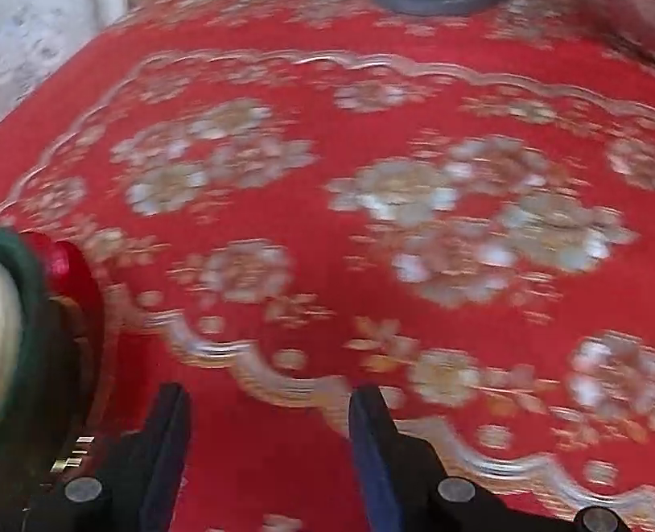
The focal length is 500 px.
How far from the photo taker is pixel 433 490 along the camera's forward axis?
8.0cm

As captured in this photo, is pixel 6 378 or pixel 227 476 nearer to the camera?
pixel 6 378

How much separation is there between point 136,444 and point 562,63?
0.38 metres

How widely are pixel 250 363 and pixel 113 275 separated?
0.388 ft

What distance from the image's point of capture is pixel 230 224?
0.30 meters

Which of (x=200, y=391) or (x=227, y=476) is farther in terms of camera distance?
(x=200, y=391)

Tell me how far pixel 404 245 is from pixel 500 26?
0.26 metres

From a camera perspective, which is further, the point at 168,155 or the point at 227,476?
the point at 168,155

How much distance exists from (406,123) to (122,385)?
0.24 metres

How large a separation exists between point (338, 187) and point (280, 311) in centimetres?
8.9

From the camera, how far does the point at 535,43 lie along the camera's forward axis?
357 mm

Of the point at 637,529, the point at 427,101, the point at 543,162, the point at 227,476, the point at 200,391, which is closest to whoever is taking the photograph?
the point at 637,529

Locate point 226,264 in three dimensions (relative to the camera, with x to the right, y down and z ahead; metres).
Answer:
(-0.057, -0.001, 0.280)

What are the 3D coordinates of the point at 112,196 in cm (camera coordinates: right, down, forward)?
(-15.9, -5.2, 34.2)

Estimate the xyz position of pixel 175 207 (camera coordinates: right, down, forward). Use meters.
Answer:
(-0.100, -0.039, 0.318)

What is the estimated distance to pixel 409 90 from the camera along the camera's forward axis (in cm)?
34.5

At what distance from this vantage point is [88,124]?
16.65 inches

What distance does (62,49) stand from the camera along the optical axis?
0.76m

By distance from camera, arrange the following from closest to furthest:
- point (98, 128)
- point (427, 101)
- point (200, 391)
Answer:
point (200, 391)
point (427, 101)
point (98, 128)

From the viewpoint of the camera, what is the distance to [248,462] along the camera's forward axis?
0.21 m

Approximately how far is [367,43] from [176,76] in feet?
0.60

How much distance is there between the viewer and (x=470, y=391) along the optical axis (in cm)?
20.9

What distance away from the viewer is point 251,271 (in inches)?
10.72
